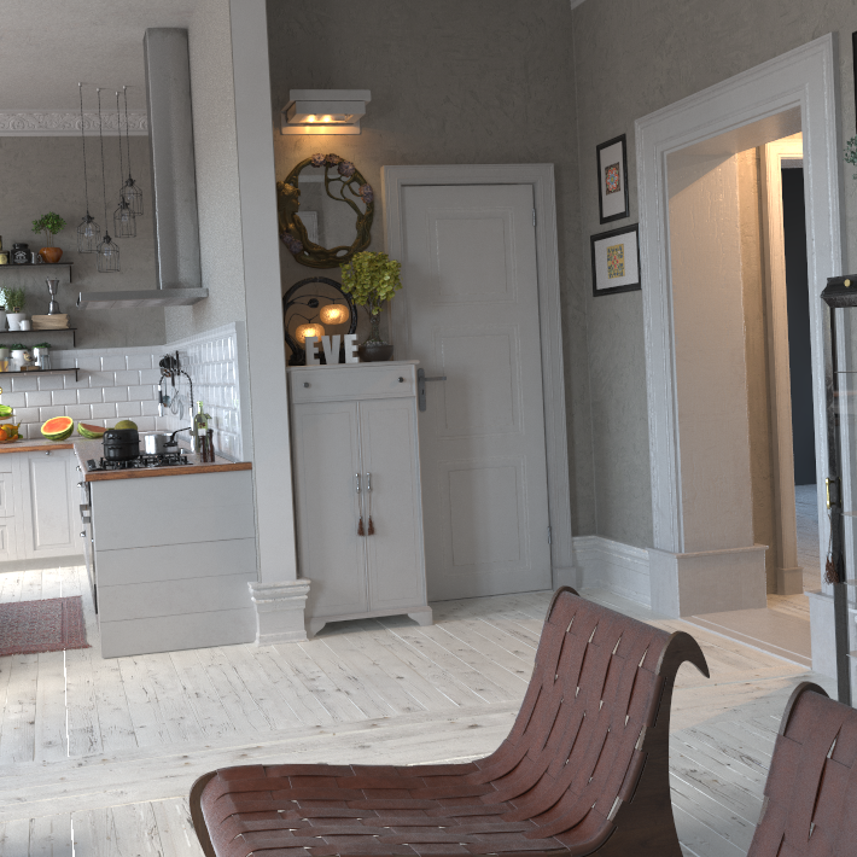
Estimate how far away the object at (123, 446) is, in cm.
513.7
